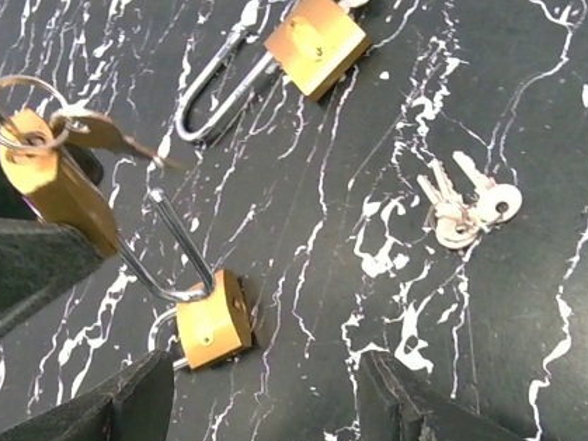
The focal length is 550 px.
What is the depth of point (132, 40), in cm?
42.8
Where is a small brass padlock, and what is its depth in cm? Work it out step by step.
Position in the image: (316, 45)
Opposite edges: (287, 73), (345, 12)
Apparent size = sqrt((345 - 287)^2 + (73 - 12)^2) = 84 px
Real size ≈ 4.4 cm
Distance from the camera = focal length * real size / apparent size = 550 * 4.4 / 84 = 28.8 cm
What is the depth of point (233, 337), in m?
0.30
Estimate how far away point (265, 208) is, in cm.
32.5
